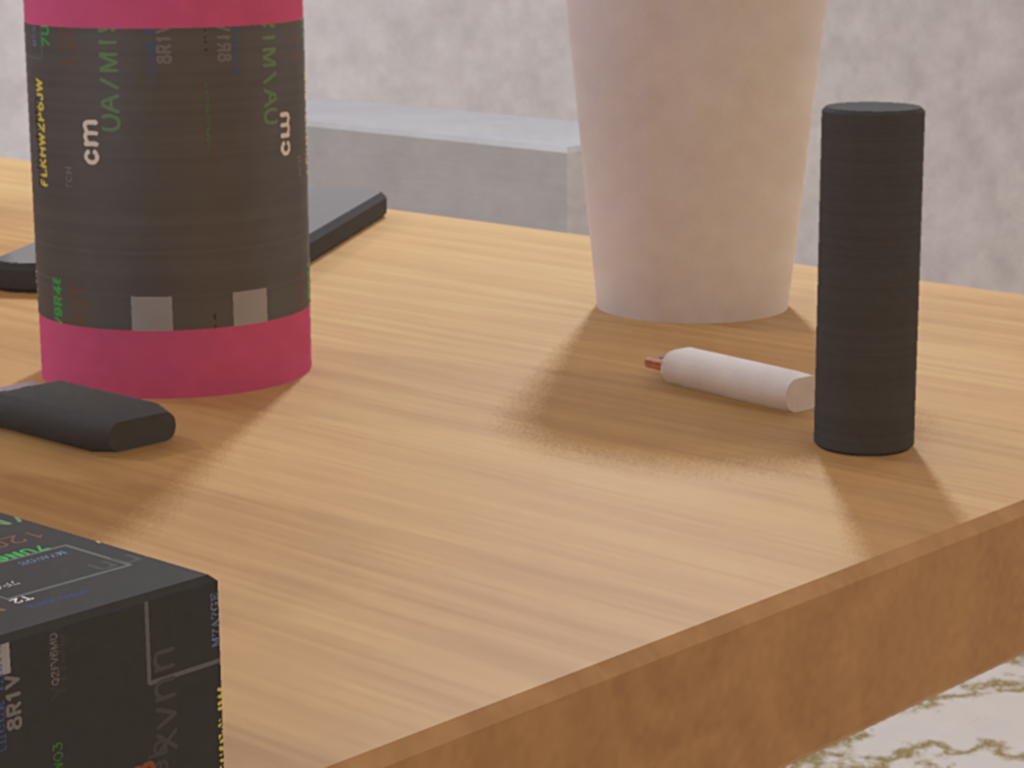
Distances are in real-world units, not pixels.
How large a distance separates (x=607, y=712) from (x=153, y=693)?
84 millimetres

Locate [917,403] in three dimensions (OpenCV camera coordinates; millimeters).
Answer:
(86, 4, 497)

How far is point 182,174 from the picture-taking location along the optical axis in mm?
495

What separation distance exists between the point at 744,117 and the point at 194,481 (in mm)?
195

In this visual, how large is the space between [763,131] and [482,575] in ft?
0.741

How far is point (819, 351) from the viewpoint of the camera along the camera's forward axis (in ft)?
1.493

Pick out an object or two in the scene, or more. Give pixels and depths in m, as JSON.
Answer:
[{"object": "plug", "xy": [84, 416], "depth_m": 0.458}]

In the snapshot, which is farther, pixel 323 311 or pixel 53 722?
pixel 323 311

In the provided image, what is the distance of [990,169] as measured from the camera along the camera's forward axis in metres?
3.756

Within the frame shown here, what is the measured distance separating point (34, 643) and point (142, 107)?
24.8cm

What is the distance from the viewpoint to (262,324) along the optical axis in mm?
511

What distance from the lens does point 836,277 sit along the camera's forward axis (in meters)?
0.448

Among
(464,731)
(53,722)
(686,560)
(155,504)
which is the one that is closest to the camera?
(53,722)

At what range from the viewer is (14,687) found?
0.852 feet

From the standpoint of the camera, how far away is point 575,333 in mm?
573

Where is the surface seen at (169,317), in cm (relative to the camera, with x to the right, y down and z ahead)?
(-7.3, -1.4, 50.1)

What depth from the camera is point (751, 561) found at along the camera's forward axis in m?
0.386

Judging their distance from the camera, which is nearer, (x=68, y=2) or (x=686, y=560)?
(x=686, y=560)
